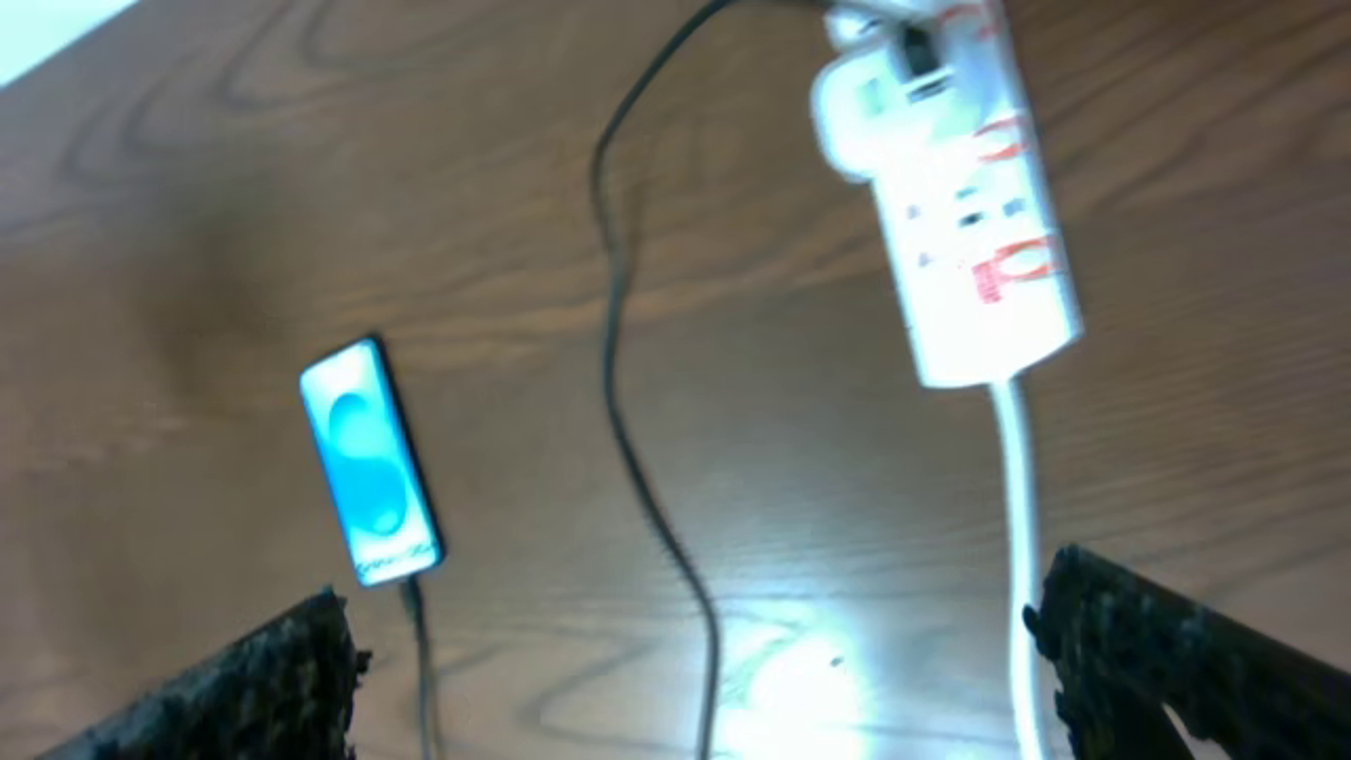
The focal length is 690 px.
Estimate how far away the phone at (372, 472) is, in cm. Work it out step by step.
Real size ~ 15.7 cm
Edges: (336, 353), (404, 575)
Size in pixels = sqrt((404 - 336)**2 + (575 - 353)**2) = 232 px
Depth = focal length * real size / size in pixels = 690 * 15.7 / 232 = 46.7 cm
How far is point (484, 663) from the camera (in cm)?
44.2
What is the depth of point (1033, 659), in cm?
8.6
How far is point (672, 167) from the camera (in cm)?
38.0
